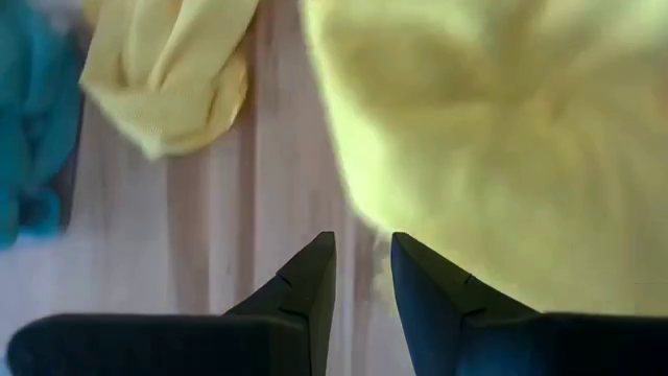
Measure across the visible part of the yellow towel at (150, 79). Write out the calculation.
Actual span: about 12.6 cm
Edge pixels: (81, 79), (245, 79)
Span in the image = 245 - 81 = 164 px
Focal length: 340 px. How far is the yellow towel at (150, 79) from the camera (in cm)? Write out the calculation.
Distance from the camera = focal length * actual span / span in the image = 340 * 12.6 / 164 = 26.1 cm
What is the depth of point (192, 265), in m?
0.303
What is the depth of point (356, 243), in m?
0.272
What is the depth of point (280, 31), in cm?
27.6
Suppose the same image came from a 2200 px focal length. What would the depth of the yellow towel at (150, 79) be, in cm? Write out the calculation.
Distance from the camera = focal length * actual span / span in the image = 2200 * 12.6 / 164 = 169.0 cm
